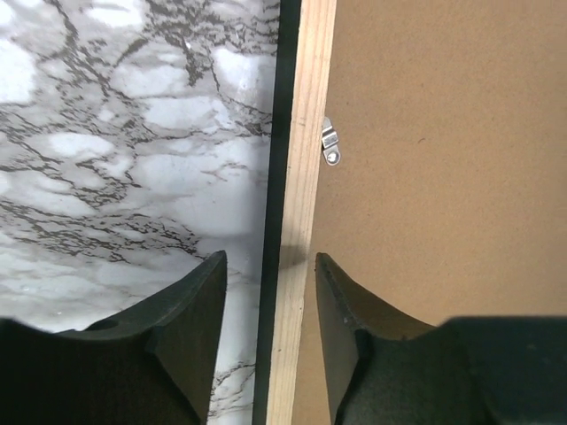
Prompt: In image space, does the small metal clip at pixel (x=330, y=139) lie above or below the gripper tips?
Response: above

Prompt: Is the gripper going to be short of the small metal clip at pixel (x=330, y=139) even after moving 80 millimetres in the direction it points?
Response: no

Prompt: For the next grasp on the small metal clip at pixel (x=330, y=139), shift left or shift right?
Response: right

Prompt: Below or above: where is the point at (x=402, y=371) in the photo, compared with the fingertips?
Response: below

